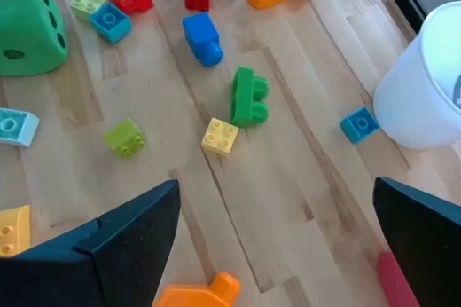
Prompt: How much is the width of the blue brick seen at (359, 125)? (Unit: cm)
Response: around 3.8 cm

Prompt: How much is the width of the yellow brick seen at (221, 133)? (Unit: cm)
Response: around 3.2 cm

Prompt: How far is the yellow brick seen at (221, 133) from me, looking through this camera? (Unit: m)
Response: around 0.317 m

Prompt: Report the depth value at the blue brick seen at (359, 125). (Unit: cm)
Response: around 34.5 cm

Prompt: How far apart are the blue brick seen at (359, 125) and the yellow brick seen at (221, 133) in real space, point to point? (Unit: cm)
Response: around 16.3 cm

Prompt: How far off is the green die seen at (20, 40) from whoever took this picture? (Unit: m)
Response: around 0.277 m

